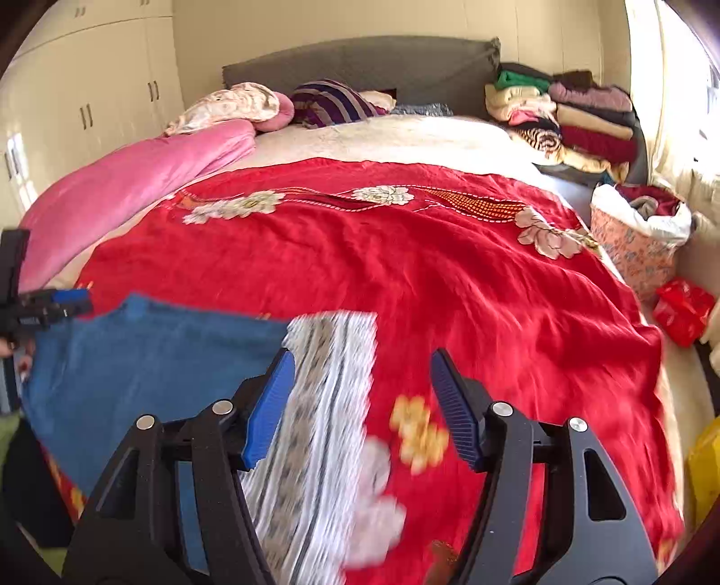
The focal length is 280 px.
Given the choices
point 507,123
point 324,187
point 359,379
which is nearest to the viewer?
point 359,379

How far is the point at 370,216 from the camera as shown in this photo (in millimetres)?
365

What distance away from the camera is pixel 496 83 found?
1.17 meters

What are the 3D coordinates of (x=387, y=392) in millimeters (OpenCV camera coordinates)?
(19, 69, 173)

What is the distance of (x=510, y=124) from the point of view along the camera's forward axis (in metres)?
1.11

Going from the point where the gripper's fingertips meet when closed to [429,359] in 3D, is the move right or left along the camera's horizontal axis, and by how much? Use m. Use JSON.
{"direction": "right", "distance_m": 0.048}

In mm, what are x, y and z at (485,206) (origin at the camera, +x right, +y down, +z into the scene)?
(183, -118, 361)

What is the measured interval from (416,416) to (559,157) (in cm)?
147.4

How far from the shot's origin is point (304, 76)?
158.5cm

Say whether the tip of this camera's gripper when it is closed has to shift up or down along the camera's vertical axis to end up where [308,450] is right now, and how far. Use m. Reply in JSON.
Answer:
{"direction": "down", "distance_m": 0.055}

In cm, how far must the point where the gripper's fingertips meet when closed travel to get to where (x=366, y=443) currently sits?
6.2

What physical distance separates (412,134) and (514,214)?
73.2 cm

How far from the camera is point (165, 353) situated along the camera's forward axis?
202 mm

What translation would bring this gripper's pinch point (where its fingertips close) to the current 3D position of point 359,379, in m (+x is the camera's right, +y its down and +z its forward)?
(-0.001, 0.020, 0.035)

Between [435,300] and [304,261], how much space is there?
0.15 m

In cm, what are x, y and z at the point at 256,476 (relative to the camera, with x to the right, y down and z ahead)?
(-6.2, 11.4, 13.0)

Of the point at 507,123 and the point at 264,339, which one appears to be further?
the point at 507,123

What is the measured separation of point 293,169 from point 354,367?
535mm

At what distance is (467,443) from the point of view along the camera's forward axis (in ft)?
0.23

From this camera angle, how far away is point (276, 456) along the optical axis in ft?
0.45

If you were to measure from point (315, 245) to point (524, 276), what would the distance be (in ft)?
0.77

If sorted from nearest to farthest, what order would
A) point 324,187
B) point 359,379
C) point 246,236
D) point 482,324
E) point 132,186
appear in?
1. point 359,379
2. point 482,324
3. point 246,236
4. point 324,187
5. point 132,186

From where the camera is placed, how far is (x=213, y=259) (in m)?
0.32

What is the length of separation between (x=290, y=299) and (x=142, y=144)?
3.664ft

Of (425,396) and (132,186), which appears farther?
(132,186)

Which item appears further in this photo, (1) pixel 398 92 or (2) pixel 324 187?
(1) pixel 398 92

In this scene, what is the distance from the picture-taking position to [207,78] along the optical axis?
1794 mm
